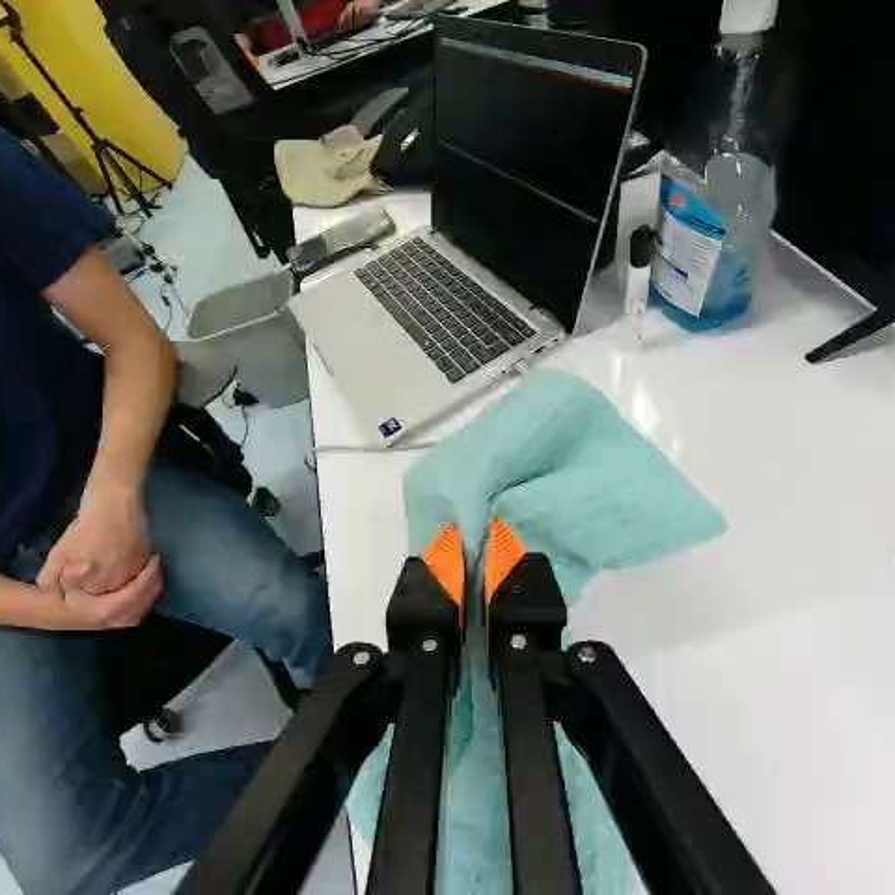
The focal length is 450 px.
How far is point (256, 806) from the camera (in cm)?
8.8
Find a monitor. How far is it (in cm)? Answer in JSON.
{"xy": [534, 103], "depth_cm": 39.3}
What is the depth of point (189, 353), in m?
0.70
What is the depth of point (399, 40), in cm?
142.4
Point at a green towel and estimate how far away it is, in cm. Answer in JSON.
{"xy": [547, 461], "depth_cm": 21.7}
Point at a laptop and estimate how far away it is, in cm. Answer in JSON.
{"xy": [472, 293], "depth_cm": 50.8}
